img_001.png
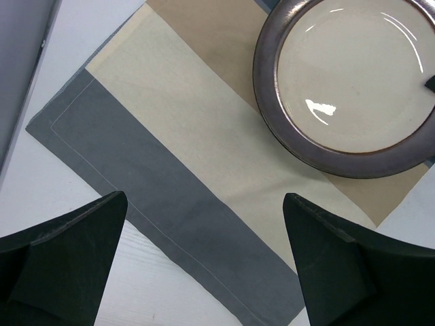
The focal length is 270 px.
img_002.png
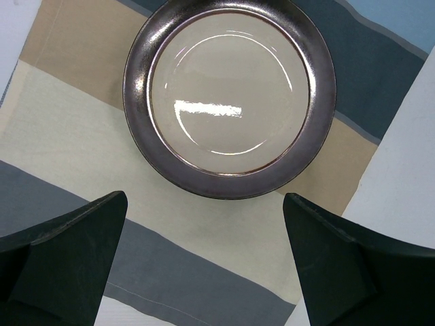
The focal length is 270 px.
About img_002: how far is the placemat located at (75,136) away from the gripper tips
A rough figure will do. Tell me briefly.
Around 21 cm, I'd say.

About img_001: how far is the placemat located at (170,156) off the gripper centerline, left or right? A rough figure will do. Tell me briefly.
Probably 5 cm to the left.

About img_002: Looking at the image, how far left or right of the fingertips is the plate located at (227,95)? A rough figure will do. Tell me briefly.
Should be 2 cm to the right.

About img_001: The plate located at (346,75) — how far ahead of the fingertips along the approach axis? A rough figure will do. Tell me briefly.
About 18 cm along the axis.

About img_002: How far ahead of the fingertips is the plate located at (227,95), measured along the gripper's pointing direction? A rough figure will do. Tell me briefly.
16 cm.

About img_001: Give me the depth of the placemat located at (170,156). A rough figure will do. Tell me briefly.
Close to 33 cm.

